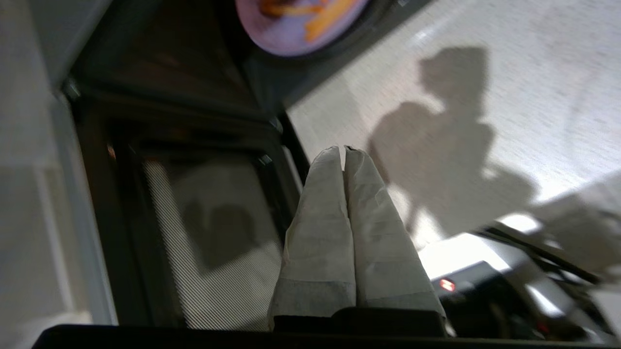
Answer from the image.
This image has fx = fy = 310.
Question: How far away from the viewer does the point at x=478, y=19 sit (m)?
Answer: about 0.326 metres

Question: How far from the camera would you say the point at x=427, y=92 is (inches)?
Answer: about 13.9 inches

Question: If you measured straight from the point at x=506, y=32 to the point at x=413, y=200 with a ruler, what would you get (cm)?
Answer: about 19.9 centimetres

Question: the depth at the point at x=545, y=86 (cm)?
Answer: about 29.8 centimetres

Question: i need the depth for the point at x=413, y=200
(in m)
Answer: about 0.367 metres

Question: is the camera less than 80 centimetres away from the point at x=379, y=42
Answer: yes

